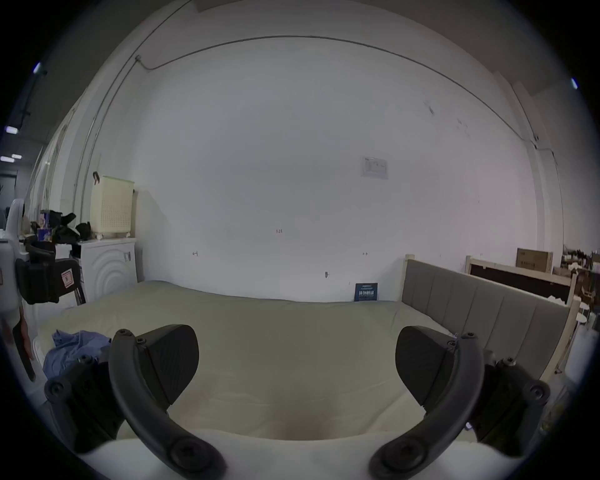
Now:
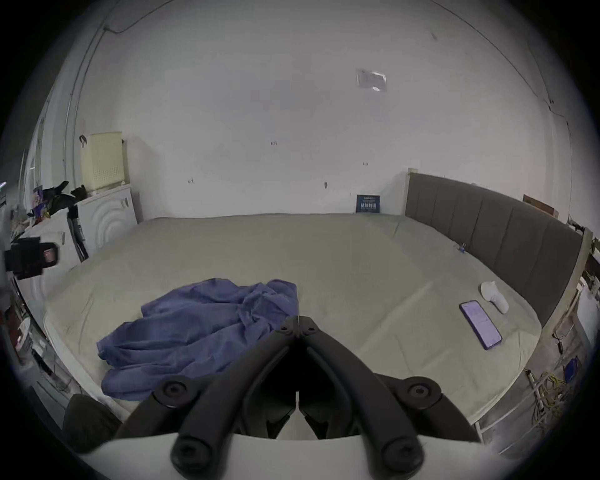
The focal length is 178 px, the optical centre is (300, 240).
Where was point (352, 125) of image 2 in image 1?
[354, 215]
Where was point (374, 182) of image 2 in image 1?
[373, 270]
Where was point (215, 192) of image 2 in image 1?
[218, 270]
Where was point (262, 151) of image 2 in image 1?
[268, 237]
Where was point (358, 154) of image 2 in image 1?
[359, 244]
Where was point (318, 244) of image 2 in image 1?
[318, 344]
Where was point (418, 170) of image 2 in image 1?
[415, 257]
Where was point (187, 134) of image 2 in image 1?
[197, 206]
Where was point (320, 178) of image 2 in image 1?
[321, 268]
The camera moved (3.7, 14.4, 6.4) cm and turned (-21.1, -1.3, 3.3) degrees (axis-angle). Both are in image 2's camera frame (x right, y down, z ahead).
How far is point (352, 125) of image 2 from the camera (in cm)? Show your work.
Same point in image 1: (354, 215)
Lens distortion: too large to triangulate
Depth ≈ 97.0 cm
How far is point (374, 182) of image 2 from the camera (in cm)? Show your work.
Same point in image 1: (373, 270)
Lens distortion: too large to triangulate
Depth ≈ 112.2 cm
